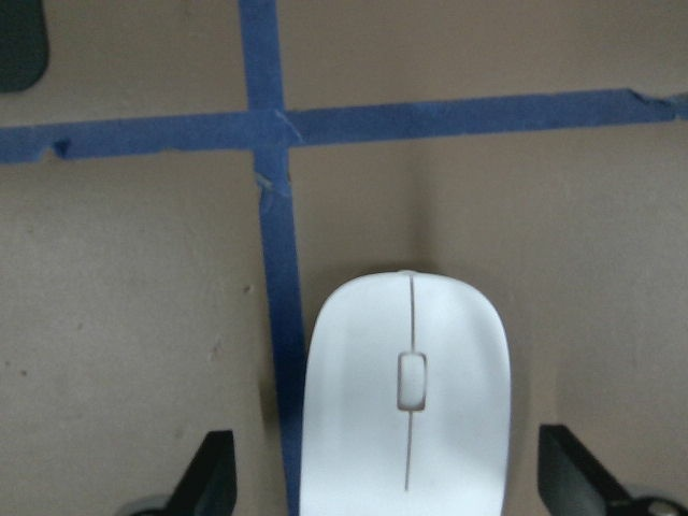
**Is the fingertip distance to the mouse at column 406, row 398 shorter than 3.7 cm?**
yep

